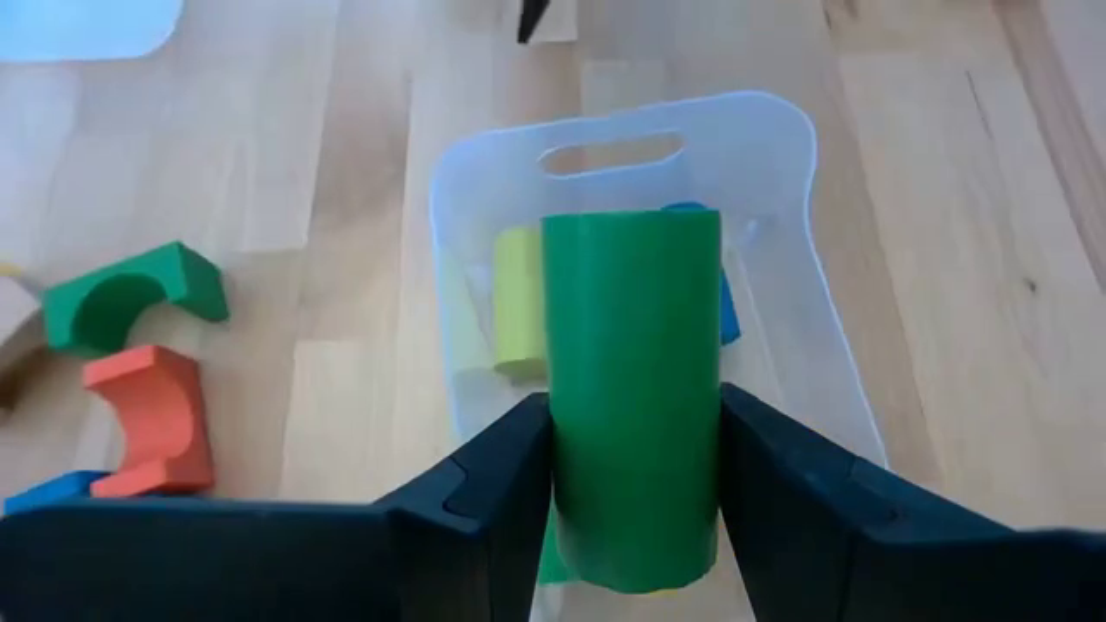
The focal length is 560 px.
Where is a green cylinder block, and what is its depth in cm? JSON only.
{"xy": [631, 260], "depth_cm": 8.1}
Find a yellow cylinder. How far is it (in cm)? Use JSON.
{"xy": [515, 265], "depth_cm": 23.8}
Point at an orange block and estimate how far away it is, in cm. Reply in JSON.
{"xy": [144, 379], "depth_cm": 23.4}
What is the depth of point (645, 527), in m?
0.09
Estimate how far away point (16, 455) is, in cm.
24.8
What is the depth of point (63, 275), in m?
0.28
